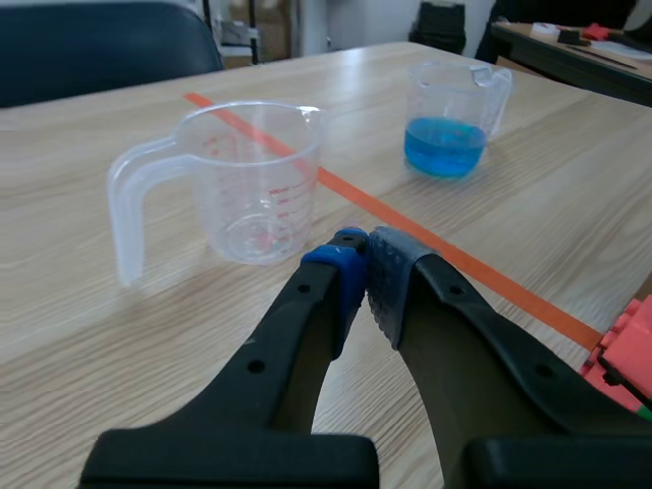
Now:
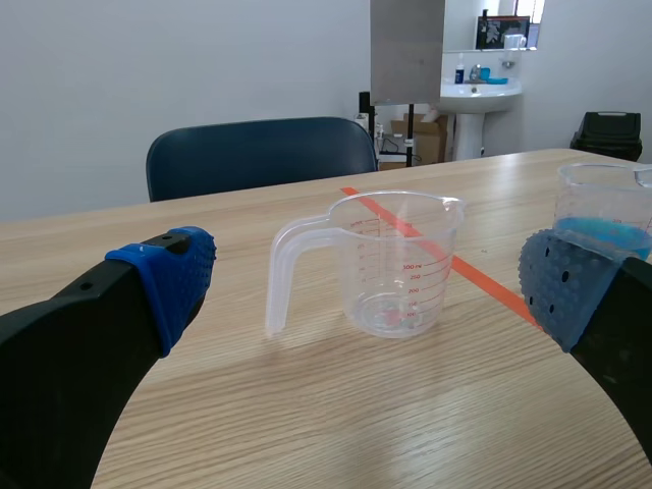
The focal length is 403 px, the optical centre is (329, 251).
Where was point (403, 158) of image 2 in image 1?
[248, 51]
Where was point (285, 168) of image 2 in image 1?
[108, 70]
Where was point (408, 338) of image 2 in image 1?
[281, 261]
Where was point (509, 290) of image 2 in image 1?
[372, 196]
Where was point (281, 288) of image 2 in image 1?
[130, 231]
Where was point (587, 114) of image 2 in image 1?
[422, 4]
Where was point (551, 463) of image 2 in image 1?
hidden
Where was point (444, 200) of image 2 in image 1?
[303, 110]
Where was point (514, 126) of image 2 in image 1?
[358, 15]
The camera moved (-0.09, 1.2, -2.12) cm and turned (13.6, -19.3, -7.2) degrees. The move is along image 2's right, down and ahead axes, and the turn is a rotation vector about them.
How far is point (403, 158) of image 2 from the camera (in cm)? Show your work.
In image 1: (248, 51)
Lens distortion: small
Without the rotation = (248, 51) rotated by (-13.6, 19.3, 7.2) degrees = (404, 161)
Shift in y = 161 − 158 = 3 px, too small to triangulate
Depth ≈ 256.6 cm
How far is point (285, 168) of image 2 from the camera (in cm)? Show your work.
In image 1: (108, 70)
Lens distortion: small
Without the rotation = (108, 70) rotated by (-13.6, 19.3, 7.2) degrees = (285, 174)
Shift in y = 174 − 168 = 6 px, too small to triangulate
Depth ≈ 76.9 cm
